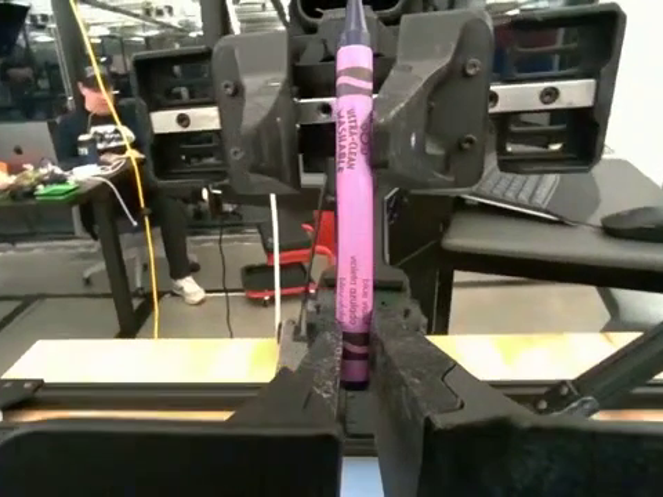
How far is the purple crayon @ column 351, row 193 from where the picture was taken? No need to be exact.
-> 4 inches.
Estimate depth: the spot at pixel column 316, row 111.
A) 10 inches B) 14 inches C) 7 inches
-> C
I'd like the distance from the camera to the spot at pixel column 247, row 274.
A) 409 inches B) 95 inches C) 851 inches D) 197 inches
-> B
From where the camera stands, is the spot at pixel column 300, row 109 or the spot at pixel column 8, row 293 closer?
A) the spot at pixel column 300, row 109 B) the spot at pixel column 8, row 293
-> A
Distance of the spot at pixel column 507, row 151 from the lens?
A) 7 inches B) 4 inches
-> A
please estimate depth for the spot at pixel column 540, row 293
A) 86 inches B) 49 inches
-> A
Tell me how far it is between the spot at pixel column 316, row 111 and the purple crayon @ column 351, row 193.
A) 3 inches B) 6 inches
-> A
